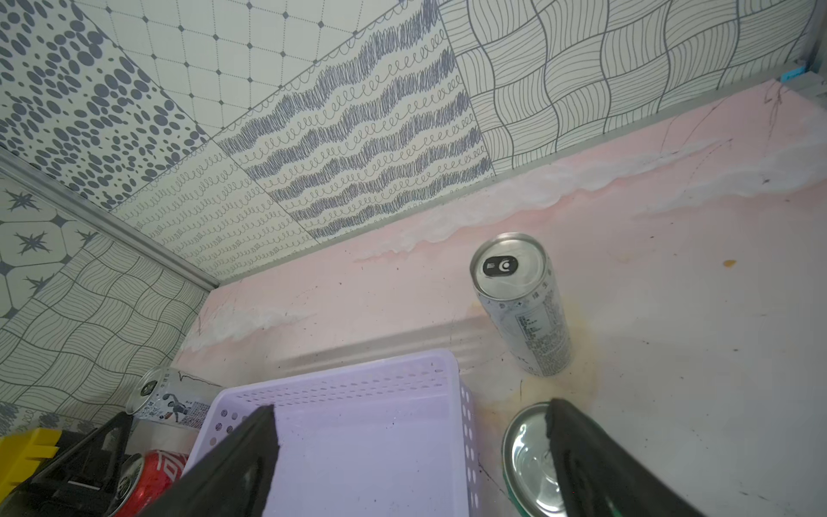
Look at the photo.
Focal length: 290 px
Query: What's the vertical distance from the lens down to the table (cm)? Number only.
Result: 31.8
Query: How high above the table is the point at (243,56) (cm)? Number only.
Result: 31.5
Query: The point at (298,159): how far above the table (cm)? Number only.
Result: 16.5
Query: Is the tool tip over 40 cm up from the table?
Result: no
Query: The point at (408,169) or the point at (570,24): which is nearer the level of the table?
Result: point at (408,169)
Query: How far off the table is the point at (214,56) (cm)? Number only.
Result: 33.4
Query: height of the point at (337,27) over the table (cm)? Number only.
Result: 27.9
